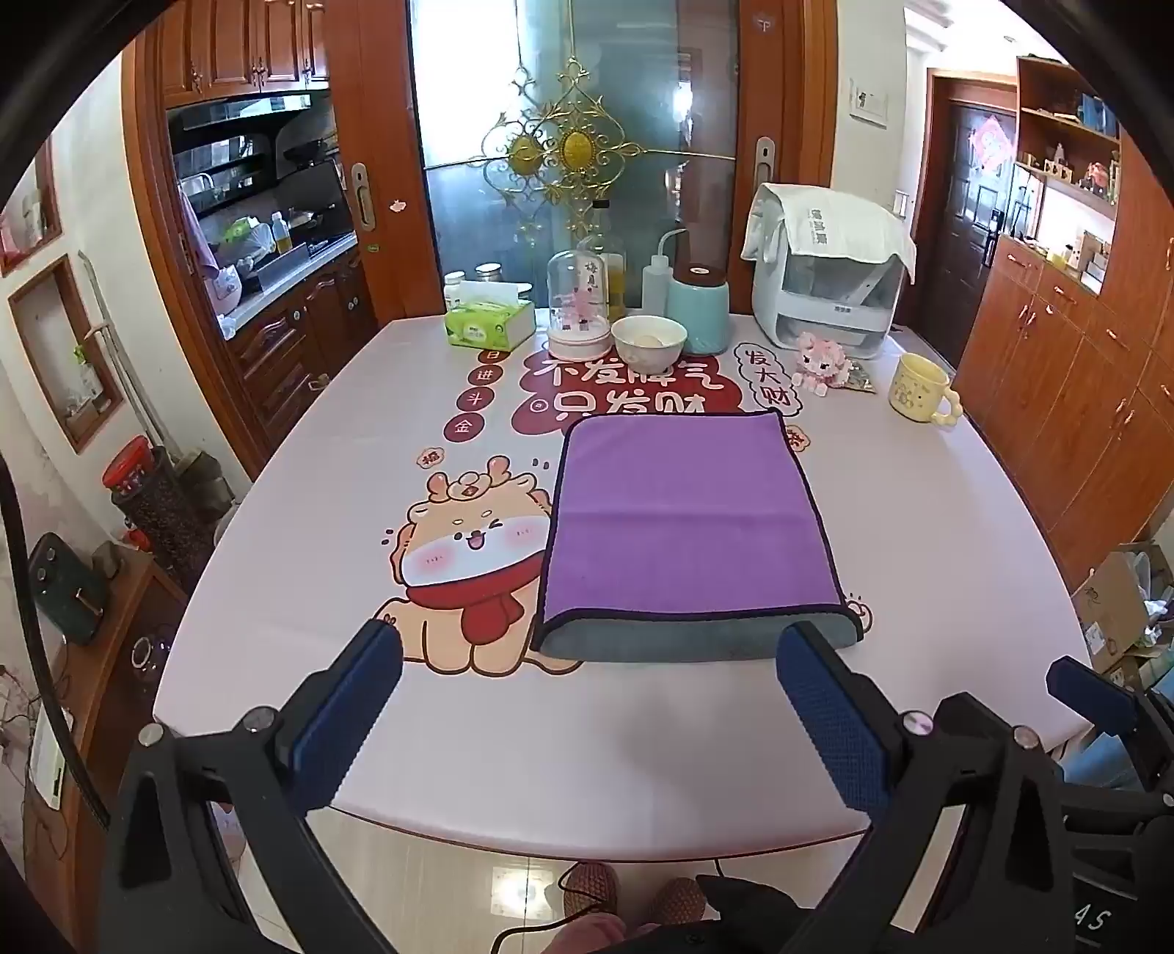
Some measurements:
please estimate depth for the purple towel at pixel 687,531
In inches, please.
17.6 in.
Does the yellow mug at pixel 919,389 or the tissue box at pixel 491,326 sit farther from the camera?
The tissue box.
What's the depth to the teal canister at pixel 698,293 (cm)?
62.5 cm.
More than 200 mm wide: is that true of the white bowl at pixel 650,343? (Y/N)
N.
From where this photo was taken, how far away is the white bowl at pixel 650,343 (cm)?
65.8 cm.
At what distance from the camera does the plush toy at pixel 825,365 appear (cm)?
60.1 cm.
